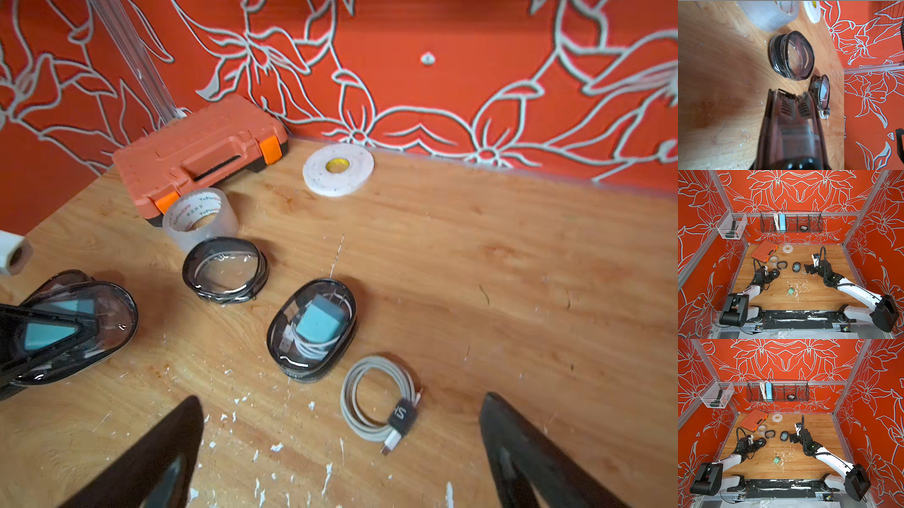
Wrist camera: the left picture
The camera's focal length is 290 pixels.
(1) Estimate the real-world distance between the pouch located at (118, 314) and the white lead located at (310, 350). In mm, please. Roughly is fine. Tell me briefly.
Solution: Around 199 millimetres.
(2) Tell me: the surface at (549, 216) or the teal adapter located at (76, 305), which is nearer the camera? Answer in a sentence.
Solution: Pretty sure it's the teal adapter located at (76, 305).
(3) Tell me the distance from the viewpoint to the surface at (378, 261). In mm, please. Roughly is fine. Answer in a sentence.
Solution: It's roughly 381 millimetres from the lens.
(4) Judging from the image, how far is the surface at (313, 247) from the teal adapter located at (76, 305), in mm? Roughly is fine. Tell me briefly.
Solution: roughly 257 millimetres
